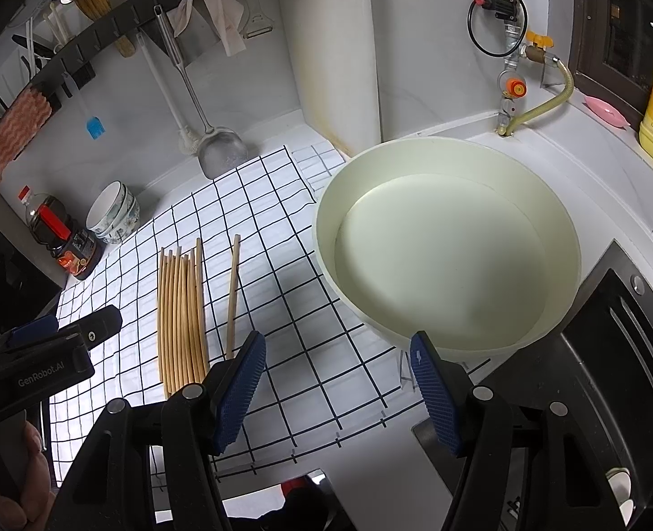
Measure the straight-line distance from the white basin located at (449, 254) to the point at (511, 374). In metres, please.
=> 0.149 metres.
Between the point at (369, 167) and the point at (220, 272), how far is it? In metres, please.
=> 0.247 metres.
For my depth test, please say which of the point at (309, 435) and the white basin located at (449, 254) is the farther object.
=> The white basin located at (449, 254).
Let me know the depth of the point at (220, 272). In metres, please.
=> 0.370 metres.
